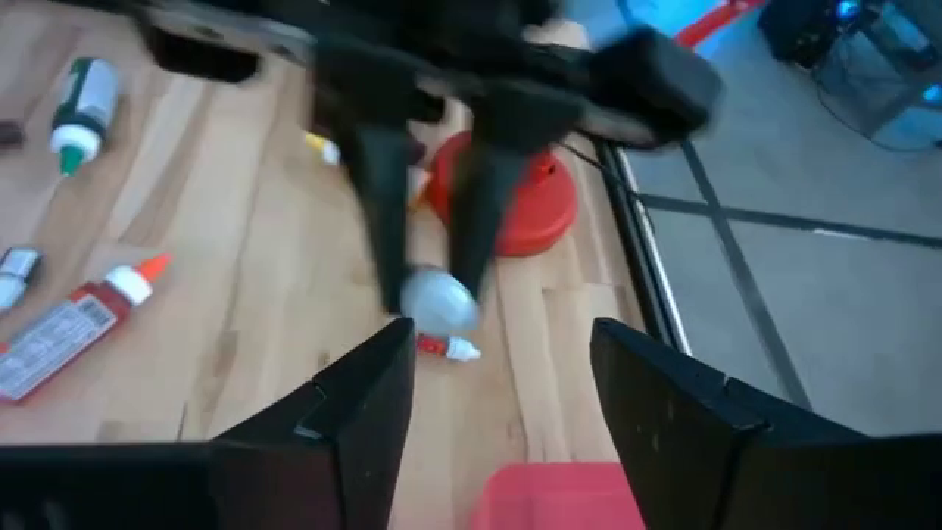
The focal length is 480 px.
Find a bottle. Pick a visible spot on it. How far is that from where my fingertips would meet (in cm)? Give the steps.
Where the fingertips would meet: at (514, 344), depth ≈ 10.9 cm
Bottle: at (83, 318), depth ≈ 29.2 cm
Forward = object depth - fingertip depth = 29.2 - 10.9 = 18.3 cm
Right of the fingertips ≈ -24.8 cm
Down from the fingertips ≈ 1.6 cm
Straight-line distance = √(forward² + right² + down²) = √(18.3² + (-24.8)² + 1.6²) = 30.9 cm
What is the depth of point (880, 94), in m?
2.89
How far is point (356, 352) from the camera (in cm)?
8.8
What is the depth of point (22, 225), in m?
0.34
